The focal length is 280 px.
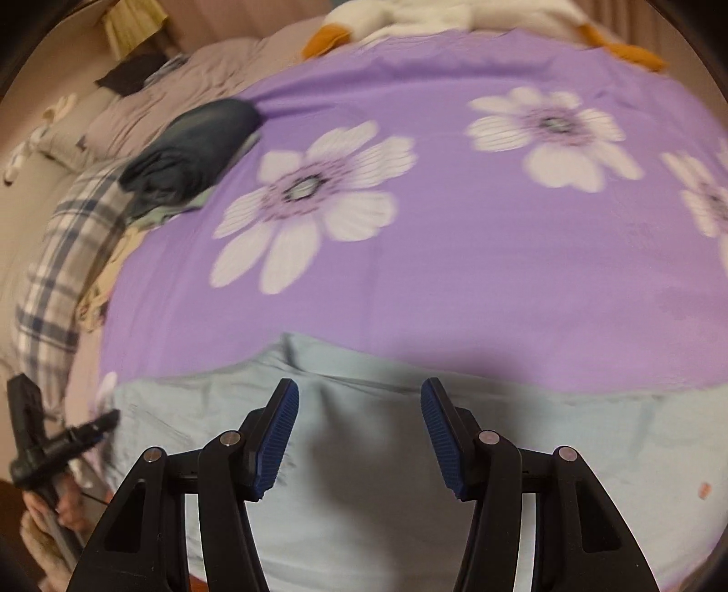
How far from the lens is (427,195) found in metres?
0.232

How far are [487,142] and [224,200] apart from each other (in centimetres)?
34.2

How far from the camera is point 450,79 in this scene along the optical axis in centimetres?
31.3

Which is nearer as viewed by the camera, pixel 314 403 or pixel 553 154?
pixel 314 403

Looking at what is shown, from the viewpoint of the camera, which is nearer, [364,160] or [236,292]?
[236,292]

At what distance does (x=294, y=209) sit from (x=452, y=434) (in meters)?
0.265

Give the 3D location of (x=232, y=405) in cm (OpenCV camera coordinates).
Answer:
(-9.2, 6.5, 17.5)

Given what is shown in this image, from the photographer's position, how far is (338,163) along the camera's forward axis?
0.954ft

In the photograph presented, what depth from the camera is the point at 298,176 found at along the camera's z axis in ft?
0.995

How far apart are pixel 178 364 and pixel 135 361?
0.099 m

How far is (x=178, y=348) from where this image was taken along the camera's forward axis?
24.4 cm

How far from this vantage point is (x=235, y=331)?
0.754 feet

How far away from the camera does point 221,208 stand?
329 mm

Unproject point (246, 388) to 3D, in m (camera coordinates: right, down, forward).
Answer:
(-0.080, 0.052, 0.177)

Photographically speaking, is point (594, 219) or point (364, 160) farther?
point (364, 160)

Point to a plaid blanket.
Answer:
(59, 254)

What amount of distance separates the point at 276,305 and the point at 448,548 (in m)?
0.219

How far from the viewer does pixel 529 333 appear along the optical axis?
16.0 cm
